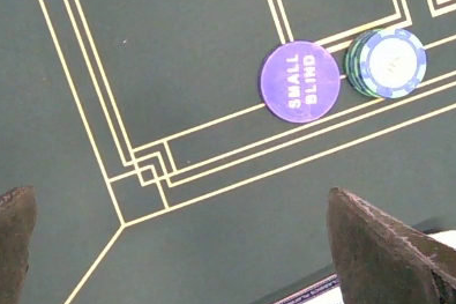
What's the range from the camera to the purple small-blind disc in inches? Answer in JSON.
Answer:
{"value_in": 11.3}
Determine the physical width of the purple small-blind disc. I need it in inches. Answer in JSON.
Answer:
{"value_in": 1.8}
